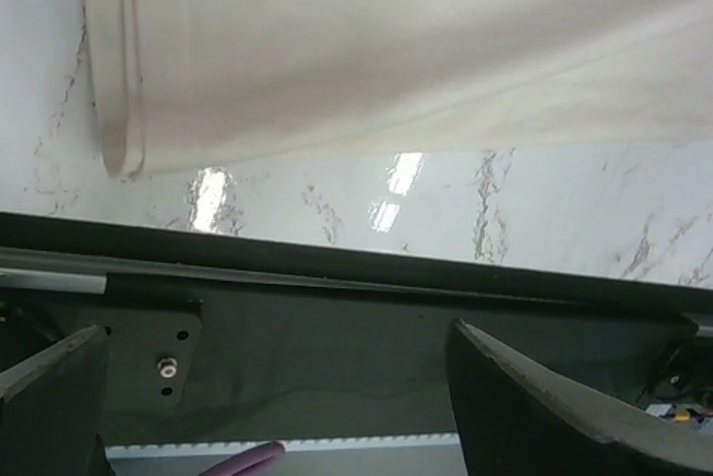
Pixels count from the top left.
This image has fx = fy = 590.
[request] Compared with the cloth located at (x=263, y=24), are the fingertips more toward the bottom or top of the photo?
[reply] The fingertips are nearer the bottom of the photo than the cloth located at (x=263, y=24).
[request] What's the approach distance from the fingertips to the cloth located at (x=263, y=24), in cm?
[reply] The cloth located at (x=263, y=24): 15.5 centimetres.
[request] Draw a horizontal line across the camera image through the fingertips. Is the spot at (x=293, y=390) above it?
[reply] No.
